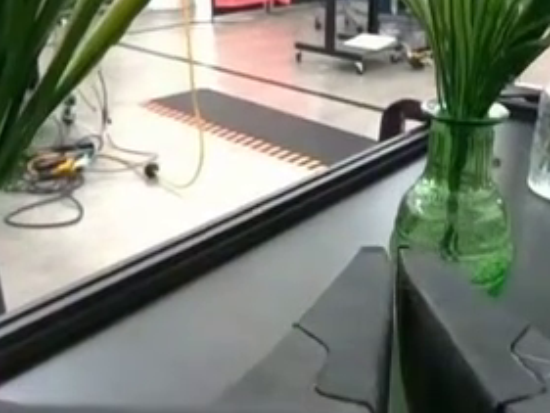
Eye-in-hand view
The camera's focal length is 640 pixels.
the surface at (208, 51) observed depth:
4.85 m
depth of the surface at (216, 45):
5.04 m
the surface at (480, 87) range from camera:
0.33 m
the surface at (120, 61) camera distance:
4.66 m
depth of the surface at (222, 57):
4.65 m
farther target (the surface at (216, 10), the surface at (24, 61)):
the surface at (216, 10)
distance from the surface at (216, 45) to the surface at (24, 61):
5.08 m
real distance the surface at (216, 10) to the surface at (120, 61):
1.52 m
